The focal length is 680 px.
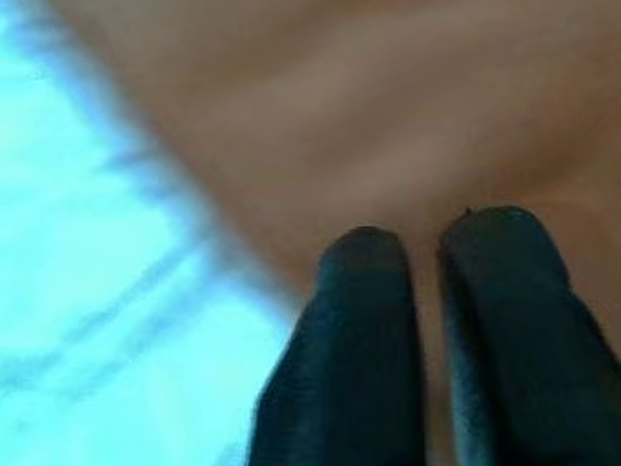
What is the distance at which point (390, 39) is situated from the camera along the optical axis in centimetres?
12.3

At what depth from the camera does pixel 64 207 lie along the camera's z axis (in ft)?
0.486

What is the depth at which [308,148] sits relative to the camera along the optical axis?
0.120 metres

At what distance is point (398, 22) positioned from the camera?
12.4 centimetres

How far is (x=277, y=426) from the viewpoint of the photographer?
0.067 metres

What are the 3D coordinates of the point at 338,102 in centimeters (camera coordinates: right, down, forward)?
(0.5, -2.3, 12.1)

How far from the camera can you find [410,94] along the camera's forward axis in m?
0.118

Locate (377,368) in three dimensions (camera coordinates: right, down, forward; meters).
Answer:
(0.007, 0.013, 0.067)

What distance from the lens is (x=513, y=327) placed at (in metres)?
0.068

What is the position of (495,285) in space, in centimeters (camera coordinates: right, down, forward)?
(2.0, 0.6, 7.3)

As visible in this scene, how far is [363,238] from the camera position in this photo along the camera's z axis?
88 millimetres

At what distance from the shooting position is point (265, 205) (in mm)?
122
